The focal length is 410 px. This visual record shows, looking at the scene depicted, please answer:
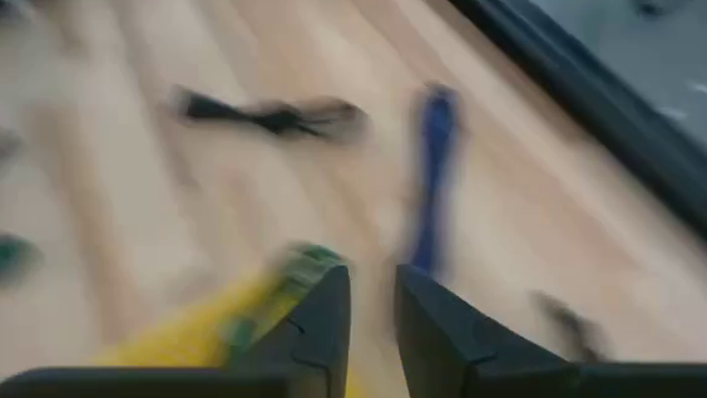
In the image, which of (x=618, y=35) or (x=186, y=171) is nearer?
(x=186, y=171)

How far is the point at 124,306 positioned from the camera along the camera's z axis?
216mm

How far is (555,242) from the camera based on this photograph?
0.237 m

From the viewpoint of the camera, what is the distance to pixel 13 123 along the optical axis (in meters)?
0.274

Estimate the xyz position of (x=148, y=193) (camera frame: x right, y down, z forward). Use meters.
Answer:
(-0.129, -0.003, 0.249)

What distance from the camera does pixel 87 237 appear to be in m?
0.235

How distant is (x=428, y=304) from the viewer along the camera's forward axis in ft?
0.263

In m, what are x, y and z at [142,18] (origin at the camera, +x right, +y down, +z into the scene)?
(-0.171, -0.146, 0.324)

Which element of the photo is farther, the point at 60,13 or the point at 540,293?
the point at 60,13

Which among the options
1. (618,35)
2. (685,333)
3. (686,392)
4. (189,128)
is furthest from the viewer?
(618,35)

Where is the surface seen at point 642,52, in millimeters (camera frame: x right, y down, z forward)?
(204, -104, 297)

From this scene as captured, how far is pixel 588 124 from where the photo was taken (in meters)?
0.271

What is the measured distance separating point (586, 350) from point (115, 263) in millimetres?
261

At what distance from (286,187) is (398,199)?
69 millimetres

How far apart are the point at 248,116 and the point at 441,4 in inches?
7.23

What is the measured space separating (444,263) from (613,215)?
0.108 meters

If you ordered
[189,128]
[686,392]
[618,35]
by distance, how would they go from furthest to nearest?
[618,35] > [189,128] > [686,392]

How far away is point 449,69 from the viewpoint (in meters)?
0.299

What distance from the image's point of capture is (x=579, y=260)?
233 millimetres

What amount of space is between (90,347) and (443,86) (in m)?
0.271

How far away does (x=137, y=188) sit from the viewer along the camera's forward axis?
25.1 cm

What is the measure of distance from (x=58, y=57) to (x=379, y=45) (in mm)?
247
